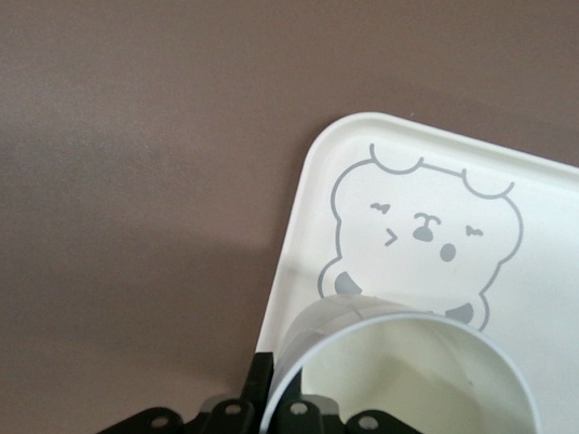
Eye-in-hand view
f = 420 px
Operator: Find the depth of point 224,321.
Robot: About 225mm.
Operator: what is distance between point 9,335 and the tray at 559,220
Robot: Roughly 301mm.
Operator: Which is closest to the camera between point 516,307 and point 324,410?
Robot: Point 324,410 is nearer the lens.
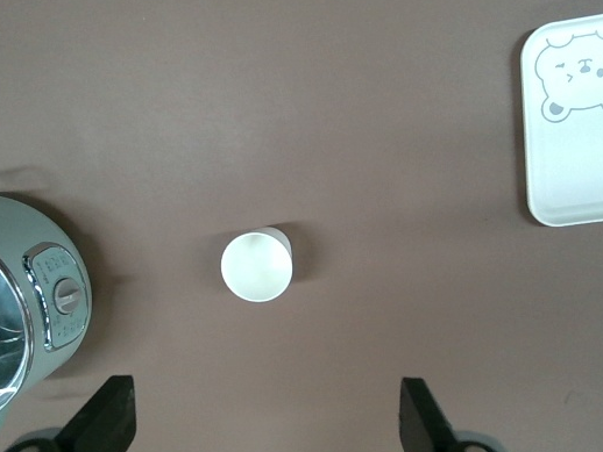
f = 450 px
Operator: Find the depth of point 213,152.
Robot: About 544mm.
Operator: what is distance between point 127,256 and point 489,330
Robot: Roughly 467mm.
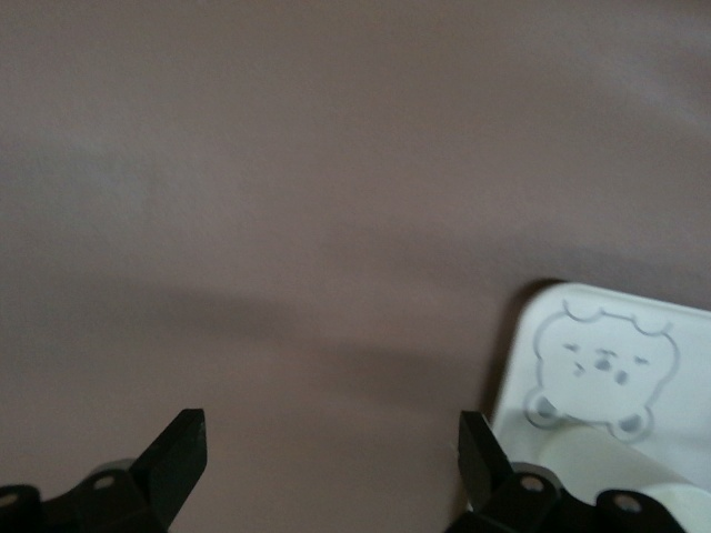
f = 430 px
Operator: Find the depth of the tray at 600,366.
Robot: About 292mm.
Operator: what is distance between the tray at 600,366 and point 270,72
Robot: Roughly 290mm.
